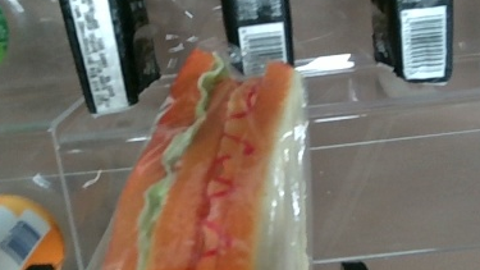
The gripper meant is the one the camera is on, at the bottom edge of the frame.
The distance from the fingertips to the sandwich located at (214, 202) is 0.026 m.
